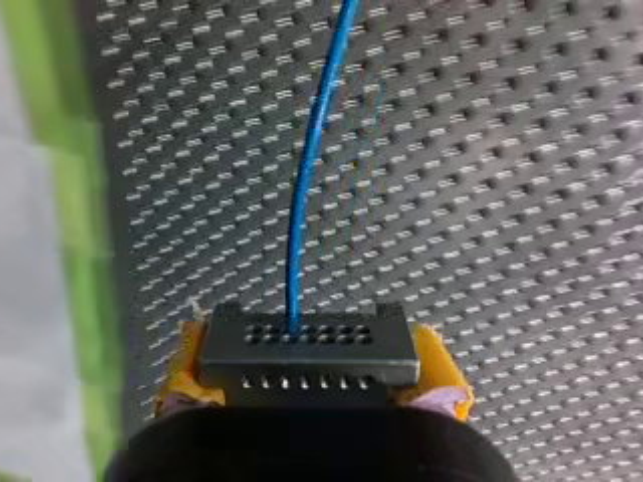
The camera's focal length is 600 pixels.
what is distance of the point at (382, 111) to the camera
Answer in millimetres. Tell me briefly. Around 352 mm.
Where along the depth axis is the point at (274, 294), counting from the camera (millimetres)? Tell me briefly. Looks like 440 mm.
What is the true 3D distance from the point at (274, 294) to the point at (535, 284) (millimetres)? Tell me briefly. Straight line: 178 mm.
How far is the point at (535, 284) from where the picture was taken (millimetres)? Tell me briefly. Estimated at 389 mm.
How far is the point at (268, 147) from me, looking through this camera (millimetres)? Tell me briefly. 380 mm.
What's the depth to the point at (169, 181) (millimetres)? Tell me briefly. About 408 mm.
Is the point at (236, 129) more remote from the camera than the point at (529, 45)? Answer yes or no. Yes.
